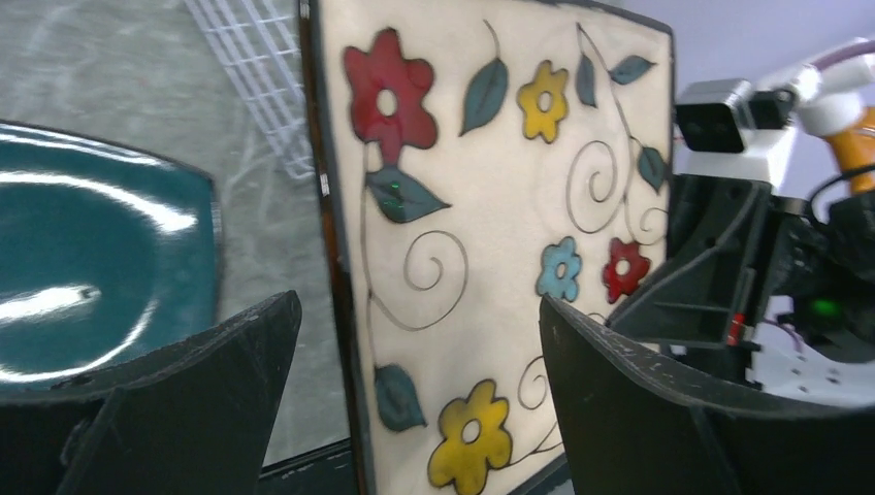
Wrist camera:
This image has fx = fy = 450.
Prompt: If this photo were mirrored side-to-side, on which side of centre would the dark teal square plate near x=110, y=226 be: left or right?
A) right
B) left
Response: A

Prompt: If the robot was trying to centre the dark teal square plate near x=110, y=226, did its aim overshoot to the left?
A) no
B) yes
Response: A

